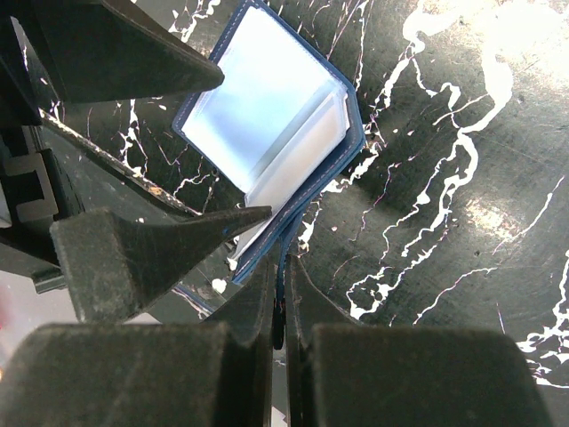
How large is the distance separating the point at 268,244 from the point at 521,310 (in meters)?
0.162

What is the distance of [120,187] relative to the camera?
0.307 meters

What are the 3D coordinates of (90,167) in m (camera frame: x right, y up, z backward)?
(-0.175, 0.044, -0.312)

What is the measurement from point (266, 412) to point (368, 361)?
0.045 meters

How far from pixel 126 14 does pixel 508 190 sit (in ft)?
0.653

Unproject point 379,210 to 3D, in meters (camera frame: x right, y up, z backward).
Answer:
(0.059, 0.004, -0.219)

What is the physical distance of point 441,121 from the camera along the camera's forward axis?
18.8 cm

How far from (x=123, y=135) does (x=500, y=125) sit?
26.3 centimetres

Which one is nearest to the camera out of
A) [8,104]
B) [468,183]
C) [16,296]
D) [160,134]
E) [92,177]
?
[8,104]

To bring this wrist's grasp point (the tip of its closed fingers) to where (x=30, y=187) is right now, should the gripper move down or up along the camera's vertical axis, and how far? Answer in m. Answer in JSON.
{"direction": "up", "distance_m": 0.029}

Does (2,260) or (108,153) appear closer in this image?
(2,260)

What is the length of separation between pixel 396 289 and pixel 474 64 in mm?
141

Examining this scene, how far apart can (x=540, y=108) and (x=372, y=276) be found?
13.3 cm

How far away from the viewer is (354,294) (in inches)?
9.80

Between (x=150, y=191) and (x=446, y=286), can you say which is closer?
(x=446, y=286)

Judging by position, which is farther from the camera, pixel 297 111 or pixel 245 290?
pixel 297 111

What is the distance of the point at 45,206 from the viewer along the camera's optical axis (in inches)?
4.04

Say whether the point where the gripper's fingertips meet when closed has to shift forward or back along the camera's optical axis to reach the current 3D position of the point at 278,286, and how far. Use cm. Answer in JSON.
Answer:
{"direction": "back", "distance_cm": 4.1}

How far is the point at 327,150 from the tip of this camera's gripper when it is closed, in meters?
0.053

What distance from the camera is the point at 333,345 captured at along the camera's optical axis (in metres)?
0.032

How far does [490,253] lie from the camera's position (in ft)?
0.664

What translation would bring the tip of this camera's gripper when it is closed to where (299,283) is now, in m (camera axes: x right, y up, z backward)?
(0.006, -0.001, 0.040)

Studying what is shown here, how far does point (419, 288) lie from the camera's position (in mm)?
228

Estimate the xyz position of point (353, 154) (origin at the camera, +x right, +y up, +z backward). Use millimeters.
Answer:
(27, 24, -136)

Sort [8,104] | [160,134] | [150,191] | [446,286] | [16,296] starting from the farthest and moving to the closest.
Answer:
[16,296] > [150,191] > [160,134] > [446,286] > [8,104]

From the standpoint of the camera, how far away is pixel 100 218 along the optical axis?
0.066 meters

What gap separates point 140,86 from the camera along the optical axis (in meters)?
0.164
